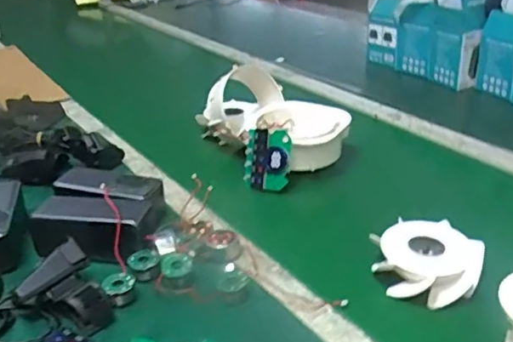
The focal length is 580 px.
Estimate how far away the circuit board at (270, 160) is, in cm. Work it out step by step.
Edges: (267, 129), (267, 191)
True size ≈ 8.6 cm
Size in the image = 191 - 129 = 62 px
Depth = focal length · true size / size in the image = 580 · 8.6 / 62 = 80.5 cm
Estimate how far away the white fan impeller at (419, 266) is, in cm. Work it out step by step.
Edges: (372, 264), (483, 264)
True size ≈ 12.0 cm
Size in the image = 483 - 372 = 111 px
Depth = focal length · true size / size in the image = 580 · 12.0 / 111 = 62.7 cm
